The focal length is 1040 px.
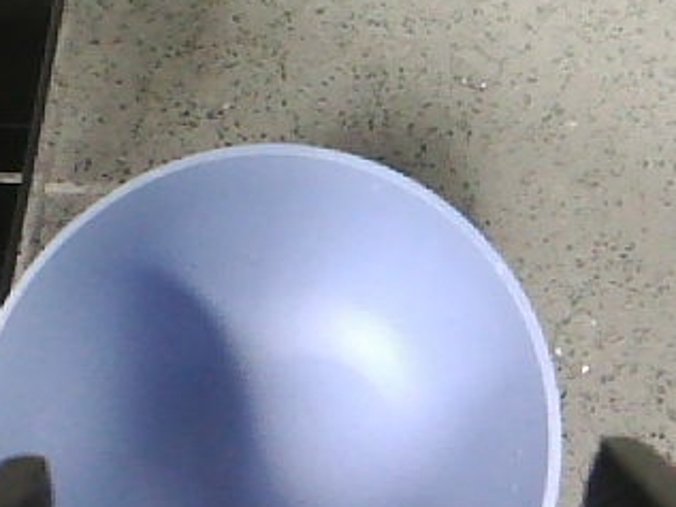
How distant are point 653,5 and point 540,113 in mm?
56

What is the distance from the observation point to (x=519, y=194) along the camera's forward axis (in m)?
0.342

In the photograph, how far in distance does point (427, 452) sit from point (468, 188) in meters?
0.089

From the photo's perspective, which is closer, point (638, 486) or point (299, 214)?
point (638, 486)

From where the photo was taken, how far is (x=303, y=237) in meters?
0.310

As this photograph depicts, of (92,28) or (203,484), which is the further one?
(92,28)

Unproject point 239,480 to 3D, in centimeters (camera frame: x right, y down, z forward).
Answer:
(-3.0, 6.9, 31.9)

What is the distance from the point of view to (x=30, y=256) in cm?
35.8

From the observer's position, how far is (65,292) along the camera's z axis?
0.283m

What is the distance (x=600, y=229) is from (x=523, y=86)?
0.057m

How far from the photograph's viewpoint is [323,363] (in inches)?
12.72

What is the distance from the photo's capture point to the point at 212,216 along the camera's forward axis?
29.4 centimetres

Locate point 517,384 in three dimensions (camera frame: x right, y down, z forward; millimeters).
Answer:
(45, 33, 266)

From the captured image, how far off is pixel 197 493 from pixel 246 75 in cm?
14.6

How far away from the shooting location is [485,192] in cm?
34.3

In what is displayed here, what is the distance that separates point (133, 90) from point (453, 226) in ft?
0.514

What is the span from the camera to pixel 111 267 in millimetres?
288

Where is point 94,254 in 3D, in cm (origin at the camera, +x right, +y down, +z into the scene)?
(-6.6, 0.0, 28.3)

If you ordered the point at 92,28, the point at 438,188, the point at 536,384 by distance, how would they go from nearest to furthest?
the point at 536,384, the point at 438,188, the point at 92,28

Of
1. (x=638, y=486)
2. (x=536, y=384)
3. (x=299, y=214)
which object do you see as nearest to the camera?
(x=638, y=486)

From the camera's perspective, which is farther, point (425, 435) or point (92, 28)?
point (92, 28)

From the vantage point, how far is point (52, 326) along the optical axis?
283 millimetres

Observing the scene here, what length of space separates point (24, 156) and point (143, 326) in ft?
0.322
